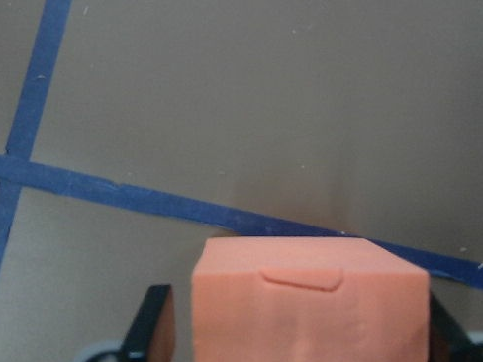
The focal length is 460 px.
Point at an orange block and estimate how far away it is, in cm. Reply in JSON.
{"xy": [286, 303], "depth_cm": 11.8}
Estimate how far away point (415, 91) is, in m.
0.186
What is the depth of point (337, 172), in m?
0.183
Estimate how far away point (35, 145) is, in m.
0.179
